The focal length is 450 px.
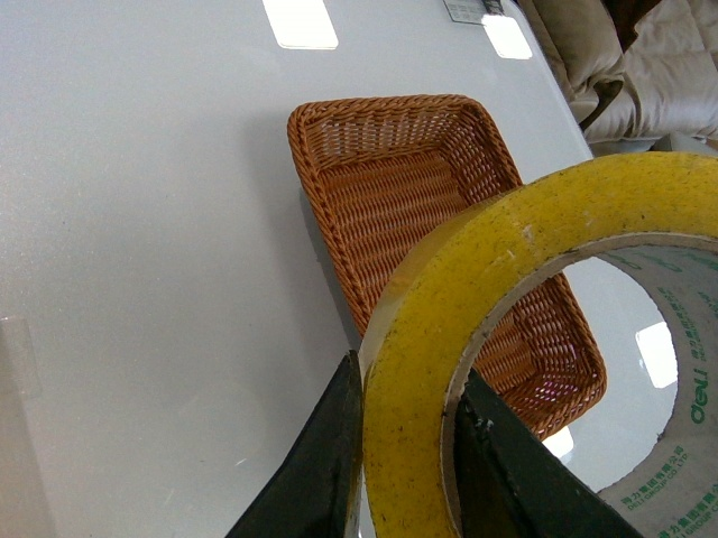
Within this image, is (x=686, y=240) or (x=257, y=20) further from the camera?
(x=257, y=20)

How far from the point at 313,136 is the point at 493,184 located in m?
0.197

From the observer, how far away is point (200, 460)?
32.0 centimetres

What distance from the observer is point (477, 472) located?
7.7 cm

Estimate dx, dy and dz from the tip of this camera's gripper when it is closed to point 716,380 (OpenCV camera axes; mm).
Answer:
(86, 7, 16)

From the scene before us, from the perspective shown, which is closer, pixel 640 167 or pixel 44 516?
pixel 640 167

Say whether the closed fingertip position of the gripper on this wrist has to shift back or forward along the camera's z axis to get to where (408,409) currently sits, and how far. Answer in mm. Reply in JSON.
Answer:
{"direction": "back", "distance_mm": 19}

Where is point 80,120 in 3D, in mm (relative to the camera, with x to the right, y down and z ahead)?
(-234, -129, 372)

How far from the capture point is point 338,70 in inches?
20.48

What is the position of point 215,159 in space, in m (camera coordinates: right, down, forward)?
(-0.132, -0.107, 0.414)

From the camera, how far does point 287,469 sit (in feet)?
0.216

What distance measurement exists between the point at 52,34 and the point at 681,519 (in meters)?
0.523

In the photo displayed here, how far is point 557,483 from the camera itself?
63 mm

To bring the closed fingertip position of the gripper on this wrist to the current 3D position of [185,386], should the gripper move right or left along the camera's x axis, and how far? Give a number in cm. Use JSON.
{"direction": "left", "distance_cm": 13.8}

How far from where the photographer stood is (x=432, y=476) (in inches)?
3.25

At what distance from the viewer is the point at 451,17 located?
2.152ft

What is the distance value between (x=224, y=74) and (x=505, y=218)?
44.8 cm

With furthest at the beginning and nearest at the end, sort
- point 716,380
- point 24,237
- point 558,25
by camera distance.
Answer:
point 558,25
point 24,237
point 716,380

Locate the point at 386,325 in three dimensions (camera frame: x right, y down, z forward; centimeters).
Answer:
(0.5, 1.0, 8.6)

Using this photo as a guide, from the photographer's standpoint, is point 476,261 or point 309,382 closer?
point 476,261

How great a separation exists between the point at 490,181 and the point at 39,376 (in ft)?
1.392

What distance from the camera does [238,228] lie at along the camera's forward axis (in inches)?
15.65

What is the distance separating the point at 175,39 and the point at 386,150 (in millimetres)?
238

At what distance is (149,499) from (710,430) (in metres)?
0.316

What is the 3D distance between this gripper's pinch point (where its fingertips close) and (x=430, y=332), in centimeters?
2.3

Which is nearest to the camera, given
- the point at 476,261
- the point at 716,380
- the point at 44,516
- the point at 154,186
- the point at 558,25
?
the point at 476,261

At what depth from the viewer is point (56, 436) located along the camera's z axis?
28.9cm
